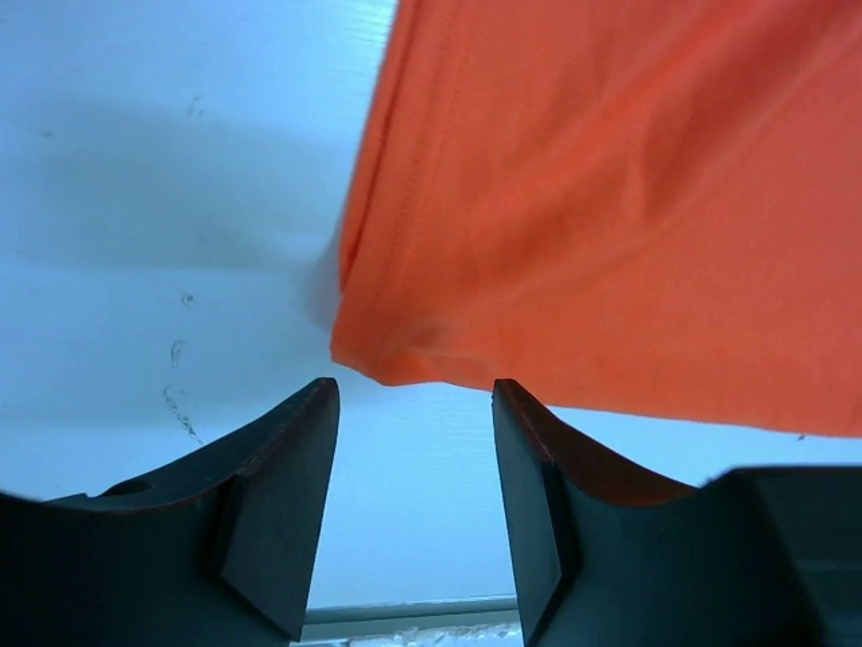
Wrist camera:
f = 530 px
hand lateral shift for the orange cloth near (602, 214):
66 mm to the right.
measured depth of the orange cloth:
186 mm.
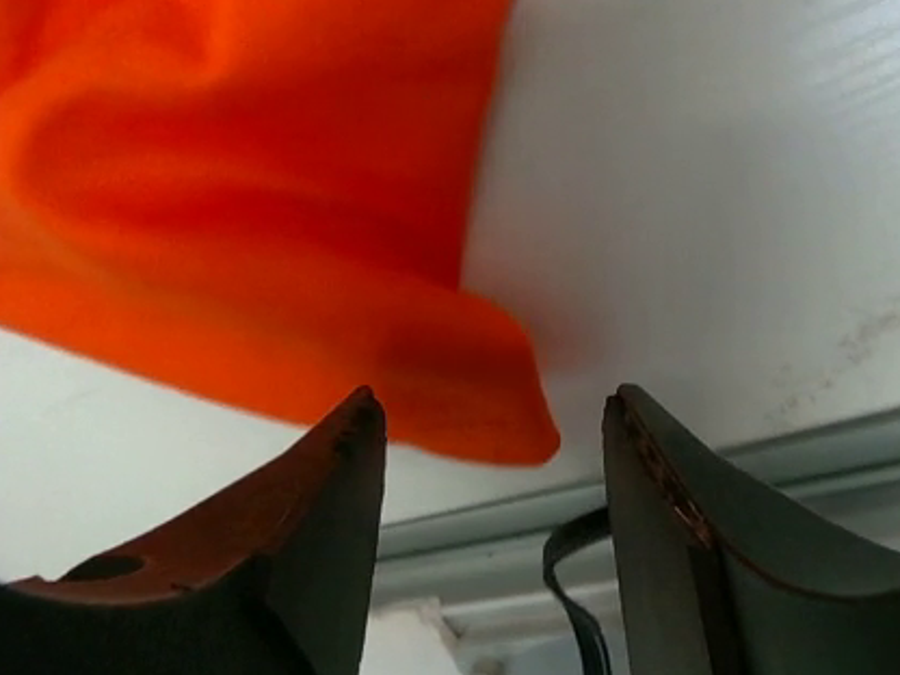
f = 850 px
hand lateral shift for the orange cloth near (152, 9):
50 mm to the left.
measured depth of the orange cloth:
127 mm.
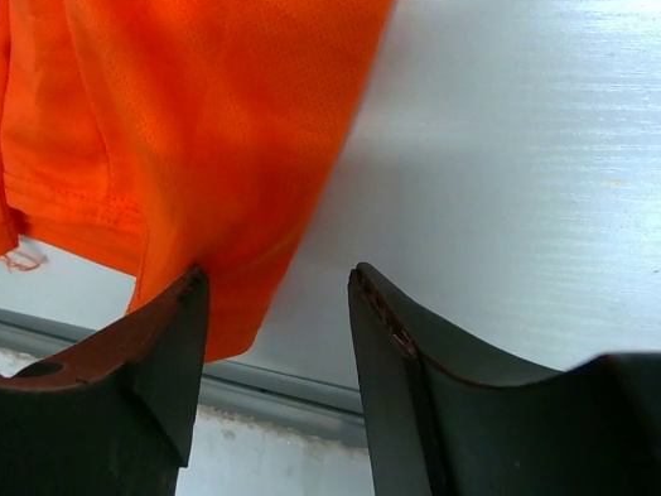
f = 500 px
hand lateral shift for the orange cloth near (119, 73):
46 mm to the left.
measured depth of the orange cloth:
144 mm.
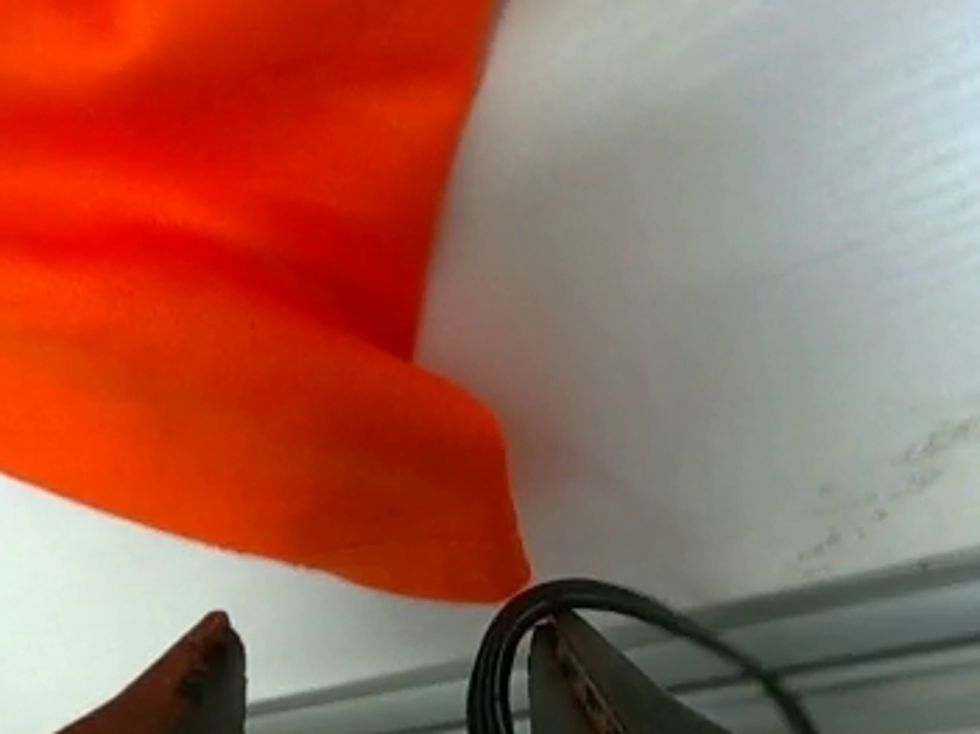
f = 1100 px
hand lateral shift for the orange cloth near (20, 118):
44 mm to the left.
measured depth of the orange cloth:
136 mm.
